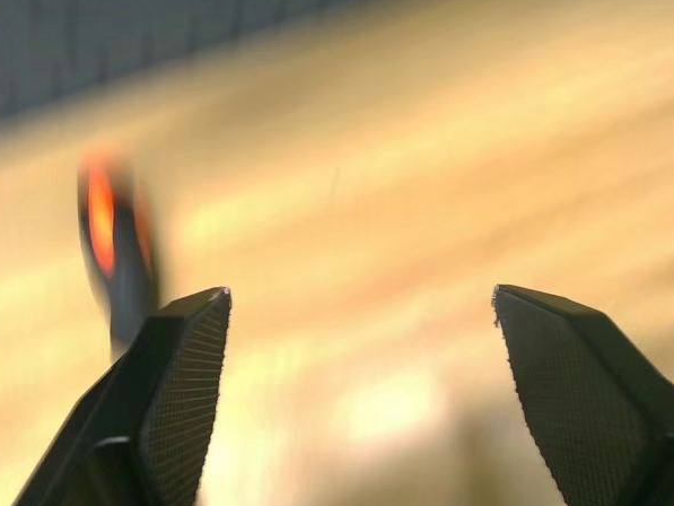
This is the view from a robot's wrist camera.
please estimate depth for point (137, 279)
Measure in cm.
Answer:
17.6
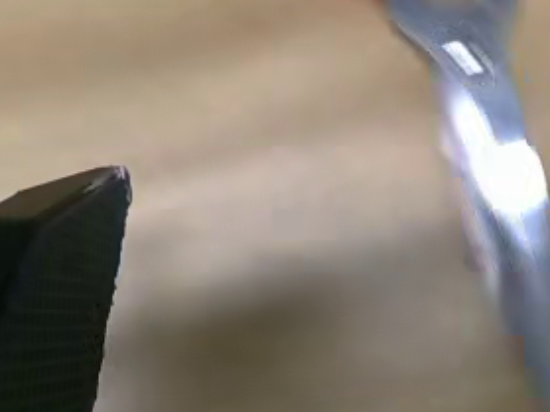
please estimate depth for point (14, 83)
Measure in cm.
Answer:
15.3
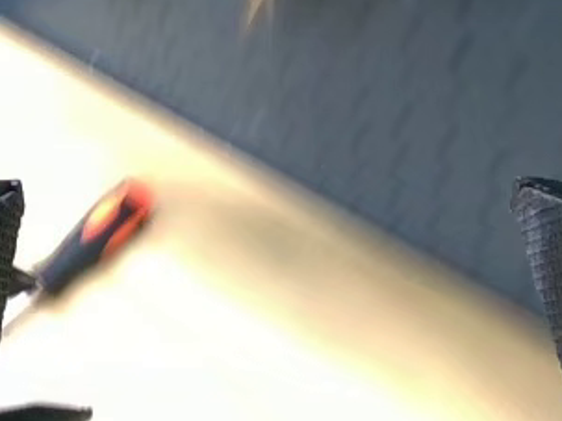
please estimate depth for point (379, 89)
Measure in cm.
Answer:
34.1
